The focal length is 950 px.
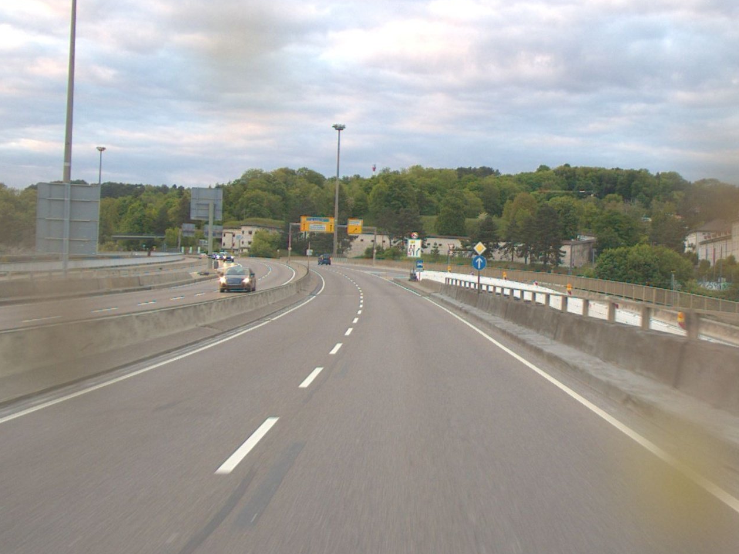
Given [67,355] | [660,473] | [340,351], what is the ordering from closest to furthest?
1. [660,473]
2. [67,355]
3. [340,351]

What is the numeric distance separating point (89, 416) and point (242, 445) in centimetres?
262

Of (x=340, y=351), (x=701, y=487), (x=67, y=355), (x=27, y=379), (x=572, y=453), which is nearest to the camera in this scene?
(x=701, y=487)

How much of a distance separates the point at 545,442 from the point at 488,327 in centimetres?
1941

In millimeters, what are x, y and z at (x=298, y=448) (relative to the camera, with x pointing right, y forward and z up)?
(-639, 8623, -1477)

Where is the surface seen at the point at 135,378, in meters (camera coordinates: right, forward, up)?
(-3.46, 14.40, -1.45)

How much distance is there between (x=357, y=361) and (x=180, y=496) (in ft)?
34.7

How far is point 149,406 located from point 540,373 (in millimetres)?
6596

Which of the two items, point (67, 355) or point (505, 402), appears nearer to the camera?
point (505, 402)

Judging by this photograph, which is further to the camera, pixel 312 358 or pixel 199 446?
pixel 312 358

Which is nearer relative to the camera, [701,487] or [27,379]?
[701,487]

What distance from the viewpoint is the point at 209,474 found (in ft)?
24.7

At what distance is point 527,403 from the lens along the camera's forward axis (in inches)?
459

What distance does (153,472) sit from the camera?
757 cm

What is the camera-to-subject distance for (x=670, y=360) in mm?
12417

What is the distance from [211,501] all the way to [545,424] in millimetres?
4459

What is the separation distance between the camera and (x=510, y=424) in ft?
32.5

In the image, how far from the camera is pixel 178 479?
7.22 meters

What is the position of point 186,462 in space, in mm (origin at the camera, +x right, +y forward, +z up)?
(-1515, 8021, -1469)

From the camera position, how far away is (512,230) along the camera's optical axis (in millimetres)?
39674

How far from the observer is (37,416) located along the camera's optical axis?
10.6m

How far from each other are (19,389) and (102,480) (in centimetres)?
545

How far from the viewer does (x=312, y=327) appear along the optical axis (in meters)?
28.1
